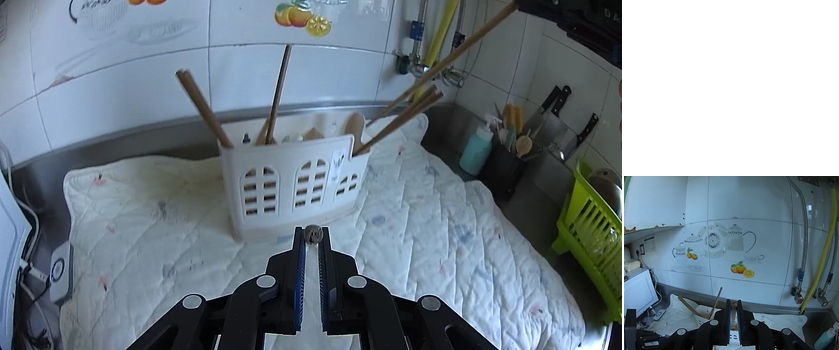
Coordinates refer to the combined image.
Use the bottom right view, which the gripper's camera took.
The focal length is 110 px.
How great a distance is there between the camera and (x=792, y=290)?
37.4cm

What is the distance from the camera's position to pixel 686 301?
53.0cm

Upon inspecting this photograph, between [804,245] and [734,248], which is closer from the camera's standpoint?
[804,245]

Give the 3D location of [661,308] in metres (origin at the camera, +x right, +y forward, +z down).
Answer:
(-0.468, 0.537, 0.285)

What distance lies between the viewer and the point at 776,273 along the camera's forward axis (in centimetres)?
38.6

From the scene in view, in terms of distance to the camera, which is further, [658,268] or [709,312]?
[658,268]

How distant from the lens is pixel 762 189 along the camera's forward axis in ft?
1.016

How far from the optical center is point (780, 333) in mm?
58

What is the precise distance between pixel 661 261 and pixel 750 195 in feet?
1.998

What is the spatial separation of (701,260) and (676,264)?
0.175 meters

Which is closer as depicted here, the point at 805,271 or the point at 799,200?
the point at 799,200

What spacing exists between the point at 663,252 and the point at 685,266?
19.6cm

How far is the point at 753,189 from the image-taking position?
32.0cm

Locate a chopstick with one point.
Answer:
[734, 303]

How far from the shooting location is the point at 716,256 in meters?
0.441

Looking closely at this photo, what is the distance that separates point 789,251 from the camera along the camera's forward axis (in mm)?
347

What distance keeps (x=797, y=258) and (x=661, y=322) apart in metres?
0.724

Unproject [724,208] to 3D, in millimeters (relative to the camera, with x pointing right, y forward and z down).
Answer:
(-28, 373, -218)
